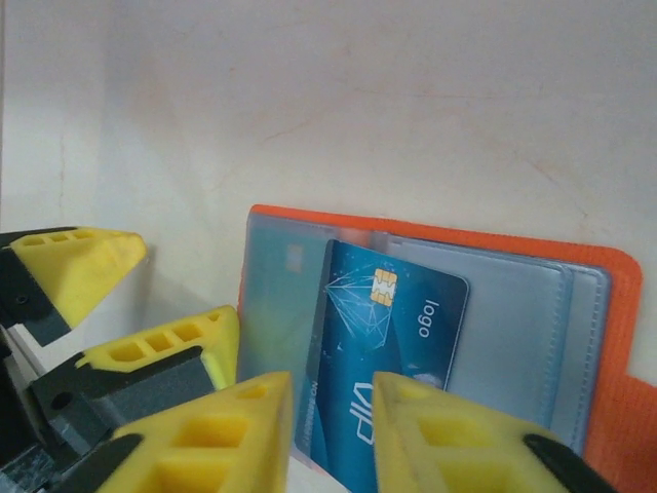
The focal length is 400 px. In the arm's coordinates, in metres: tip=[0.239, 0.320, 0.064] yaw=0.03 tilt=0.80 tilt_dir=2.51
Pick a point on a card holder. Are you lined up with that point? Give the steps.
Card holder: pixel (625, 411)
Where the gripper would land if it went straight down: (416, 352)
Gap right in the image ≈ 0.053 m
Gap up in the image ≈ -0.007 m
Image right, in the arm's axes = (cos(yaw), sin(yaw)) = (cos(0.03), sin(0.03)) = (1.000, 0.030)
Image up, in the arm's axes = (-sin(yaw), cos(yaw)) = (-0.030, 1.000)
Move = gap right · image right + gap up · image up = 0.053 · (1.000, 0.030) + (-0.007) · (-0.030, 1.000) = (0.053, -0.005) m
Goal = tip + move = (0.239, 0.320) + (0.053, -0.005) = (0.292, 0.315) m
Distance to move = √(0.053² + (-0.005)²) = 0.053 m
Lined up (within 0.02 m)? 0.053 ≥ 0.02, so no
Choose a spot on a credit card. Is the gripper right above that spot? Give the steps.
Credit card: pixel (385, 339)
Where the gripper would land if it went straight down: (416, 352)
Gap right in the image ≈ -0.011 m
Gap up in the image ≈ 0.003 m
Image right, in the arm's axes = (cos(yaw), sin(yaw)) = (cos(0.03), sin(0.03)) = (1.000, 0.030)
Image up, in the arm's axes = (-sin(yaw), cos(yaw)) = (-0.030, 1.000)
Move = gap right · image right + gap up · image up = -0.011 · (1.000, 0.030) + 0.003 · (-0.030, 1.000) = (-0.011, 0.003) m
Goal = tip + move = (0.239, 0.320) + (-0.011, 0.003) = (0.228, 0.323) m
Distance to move = √((-0.011)² + 0.003²) = 0.011 m
Lined up (within 0.02 m)? 0.011 < 0.02, so yes
